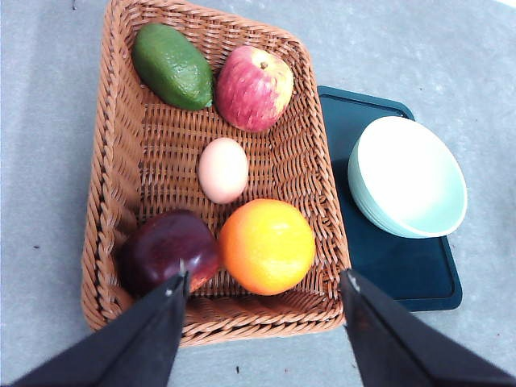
Query: If someone subtracted the length of the bowl seen at (407, 185) from the length of the red-yellow apple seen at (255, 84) and got a negative number, did they make an error?
Result: no
Query: If a camera held a short fixed distance away must tile images to capture a whole object, which of the bowl seen at (407, 185) or the egg seen at (222, 163) would need fewer tiles?
Result: the egg
Query: Suppose the left side of the image were blacked out. Would the part of the wicker basket seen at (149, 143) be hidden?
Result: yes
Query: Asked to hand over the right-hand one of the two as seen in the picture, which would you give, the red-yellow apple or the green avocado?
Result: the red-yellow apple
Query: Reading the photo left to right like a line of English text, do you come to the green avocado after or before the photo's centre?
Result: before
